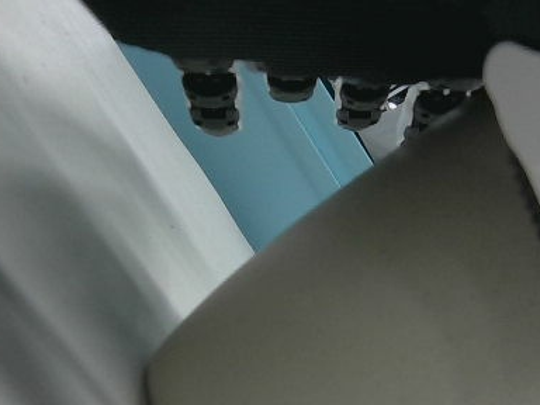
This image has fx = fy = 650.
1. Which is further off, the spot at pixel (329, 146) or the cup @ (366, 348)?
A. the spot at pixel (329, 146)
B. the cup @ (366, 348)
A
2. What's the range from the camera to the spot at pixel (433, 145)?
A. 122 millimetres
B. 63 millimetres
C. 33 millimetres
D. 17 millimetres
A
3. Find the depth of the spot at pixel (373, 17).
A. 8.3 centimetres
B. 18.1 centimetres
A
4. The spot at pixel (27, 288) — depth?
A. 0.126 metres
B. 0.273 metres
A
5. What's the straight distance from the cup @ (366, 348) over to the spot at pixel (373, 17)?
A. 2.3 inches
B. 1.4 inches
A
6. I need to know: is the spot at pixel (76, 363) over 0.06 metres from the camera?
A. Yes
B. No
A
